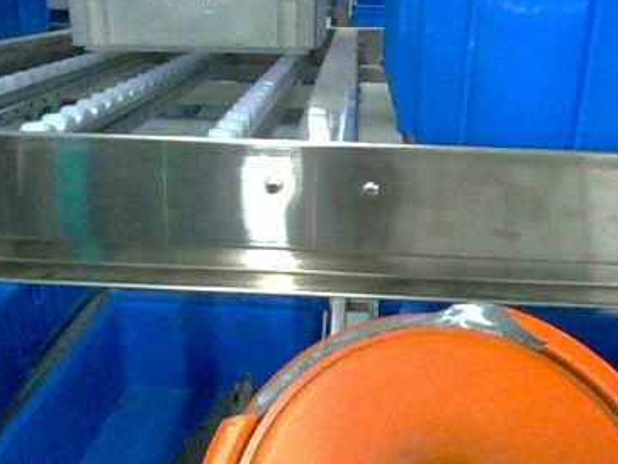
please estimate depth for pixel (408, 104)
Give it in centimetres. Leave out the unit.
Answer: 41.5
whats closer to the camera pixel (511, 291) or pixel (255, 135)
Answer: pixel (511, 291)
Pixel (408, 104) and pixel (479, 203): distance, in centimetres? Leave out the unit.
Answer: 7.5
